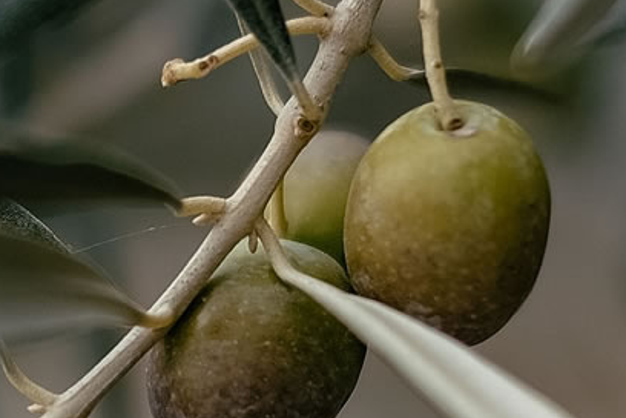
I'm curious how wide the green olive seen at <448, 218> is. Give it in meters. 0.017 meters
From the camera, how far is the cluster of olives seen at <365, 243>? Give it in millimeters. 161 millimeters
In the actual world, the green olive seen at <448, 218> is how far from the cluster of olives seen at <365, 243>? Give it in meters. 0.009 meters
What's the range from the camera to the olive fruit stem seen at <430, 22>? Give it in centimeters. 16.1 centimeters
